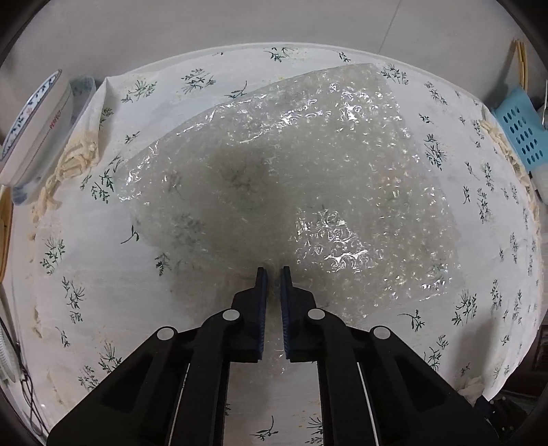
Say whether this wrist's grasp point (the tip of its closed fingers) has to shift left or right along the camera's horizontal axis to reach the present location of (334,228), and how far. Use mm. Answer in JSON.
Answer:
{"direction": "right", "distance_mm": 43}

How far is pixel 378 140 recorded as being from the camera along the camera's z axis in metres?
0.160

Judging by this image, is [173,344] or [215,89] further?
[215,89]

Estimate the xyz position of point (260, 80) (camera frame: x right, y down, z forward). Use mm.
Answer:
(-11, -143, 172)

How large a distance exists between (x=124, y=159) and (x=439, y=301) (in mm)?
301

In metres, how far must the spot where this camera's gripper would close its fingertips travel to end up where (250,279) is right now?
0.013

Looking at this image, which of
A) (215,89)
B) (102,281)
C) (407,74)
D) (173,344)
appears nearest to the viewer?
(173,344)

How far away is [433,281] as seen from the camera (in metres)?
0.132

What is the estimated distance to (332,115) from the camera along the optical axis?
0.536ft

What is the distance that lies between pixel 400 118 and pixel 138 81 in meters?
0.301

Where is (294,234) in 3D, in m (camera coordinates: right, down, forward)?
(0.015, 0.006, 0.138)

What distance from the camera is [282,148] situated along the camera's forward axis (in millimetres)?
153

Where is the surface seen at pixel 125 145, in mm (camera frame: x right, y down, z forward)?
(-136, -74, 152)

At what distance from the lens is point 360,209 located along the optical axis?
14.4 cm

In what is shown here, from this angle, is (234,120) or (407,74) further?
(407,74)

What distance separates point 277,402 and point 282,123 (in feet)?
0.700

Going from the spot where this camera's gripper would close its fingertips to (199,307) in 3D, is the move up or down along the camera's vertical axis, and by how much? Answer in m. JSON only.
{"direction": "down", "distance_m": 0.019}

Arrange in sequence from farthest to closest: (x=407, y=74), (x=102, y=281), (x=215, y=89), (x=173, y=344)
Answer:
(x=407, y=74) > (x=215, y=89) > (x=102, y=281) > (x=173, y=344)

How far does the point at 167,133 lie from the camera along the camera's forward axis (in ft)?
0.507

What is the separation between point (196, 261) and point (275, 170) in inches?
3.29

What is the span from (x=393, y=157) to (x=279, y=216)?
11.6 centimetres

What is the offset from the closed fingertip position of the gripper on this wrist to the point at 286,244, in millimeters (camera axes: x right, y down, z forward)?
(10, -23, 6)

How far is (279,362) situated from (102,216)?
0.585ft

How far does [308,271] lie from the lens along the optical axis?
133 mm

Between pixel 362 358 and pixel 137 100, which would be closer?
pixel 362 358

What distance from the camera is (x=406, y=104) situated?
0.580 ft

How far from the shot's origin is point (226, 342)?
6.6cm
